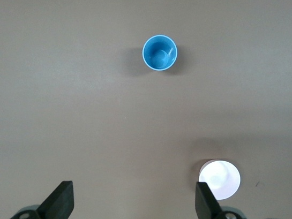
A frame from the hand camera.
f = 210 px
The depth at the pink bowl at (219, 178) is 24in.
The segment joining the surface at (162, 186) and the pink bowl at (219, 178) has a length of 7in.
Comparing the surface at (95, 53) with the surface at (39, 211), the nearer to the camera is the surface at (39, 211).
The distance from the surface at (205, 49) to the surface at (226, 83) is 4in.
By my estimate, the surface at (205, 49) is 23in from the camera.
The depth at the surface at (239, 185) is 23in.
